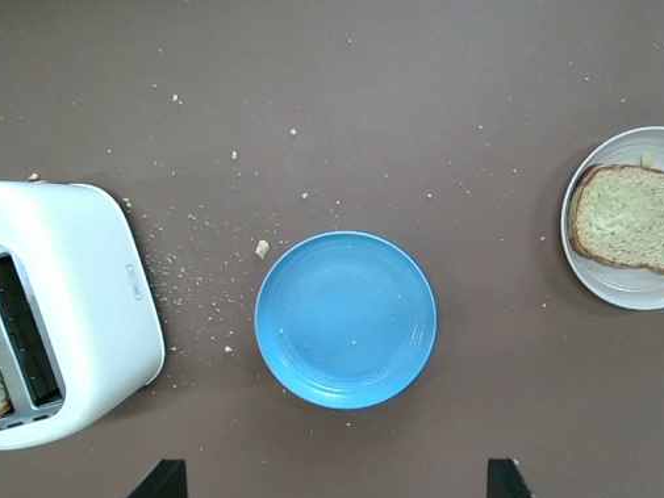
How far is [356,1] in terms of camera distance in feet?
1.803

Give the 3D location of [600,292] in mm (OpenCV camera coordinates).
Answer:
(297, 48, 539)

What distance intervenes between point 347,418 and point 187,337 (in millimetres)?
206

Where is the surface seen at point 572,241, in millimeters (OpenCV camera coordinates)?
(262, -9, 537)

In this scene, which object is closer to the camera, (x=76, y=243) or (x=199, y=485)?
(x=76, y=243)

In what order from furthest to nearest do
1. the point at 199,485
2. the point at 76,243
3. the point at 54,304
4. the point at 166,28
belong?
the point at 199,485, the point at 166,28, the point at 76,243, the point at 54,304

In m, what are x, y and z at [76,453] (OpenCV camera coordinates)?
(-0.298, 0.241, 0.604)

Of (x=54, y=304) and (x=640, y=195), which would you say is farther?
(x=640, y=195)

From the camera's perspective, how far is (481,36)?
0.545 metres

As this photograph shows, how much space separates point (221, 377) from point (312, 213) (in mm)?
215

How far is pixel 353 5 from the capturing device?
550mm

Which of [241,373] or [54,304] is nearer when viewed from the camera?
[54,304]

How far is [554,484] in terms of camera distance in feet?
1.882

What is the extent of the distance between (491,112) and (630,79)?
15.7 centimetres

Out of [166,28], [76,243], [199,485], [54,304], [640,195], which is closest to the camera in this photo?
[54,304]

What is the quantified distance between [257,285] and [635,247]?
41.8cm

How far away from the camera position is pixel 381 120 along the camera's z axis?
1.827 feet

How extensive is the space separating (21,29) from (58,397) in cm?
38.8

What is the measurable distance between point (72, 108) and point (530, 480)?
2.188 ft

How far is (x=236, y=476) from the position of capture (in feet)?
1.955

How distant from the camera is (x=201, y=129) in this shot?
568mm

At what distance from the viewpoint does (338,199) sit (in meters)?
0.566

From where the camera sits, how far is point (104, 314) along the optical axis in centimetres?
46.8
